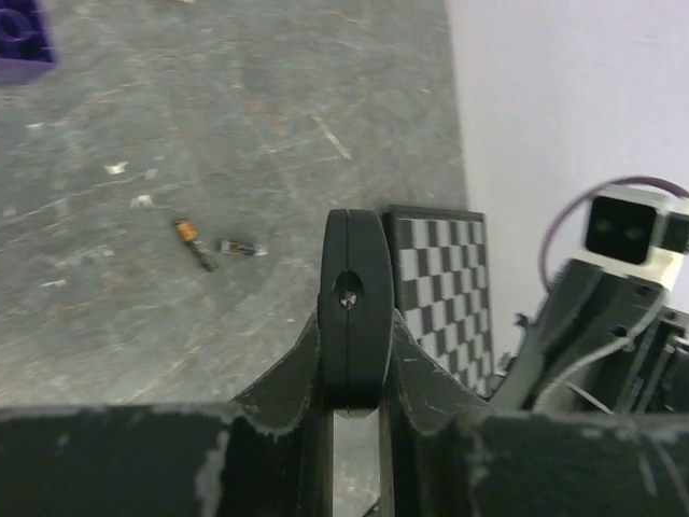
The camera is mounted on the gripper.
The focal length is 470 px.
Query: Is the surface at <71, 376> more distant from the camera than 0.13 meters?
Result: Yes
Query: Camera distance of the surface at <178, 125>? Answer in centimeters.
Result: 32.4 centimeters
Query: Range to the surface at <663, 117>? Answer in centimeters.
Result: 63.8 centimeters
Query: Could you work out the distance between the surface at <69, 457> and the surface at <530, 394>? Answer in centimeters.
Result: 20.5 centimeters
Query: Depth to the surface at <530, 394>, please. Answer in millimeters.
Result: 204 millimeters
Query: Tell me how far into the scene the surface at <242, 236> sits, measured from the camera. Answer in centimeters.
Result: 36.6 centimeters
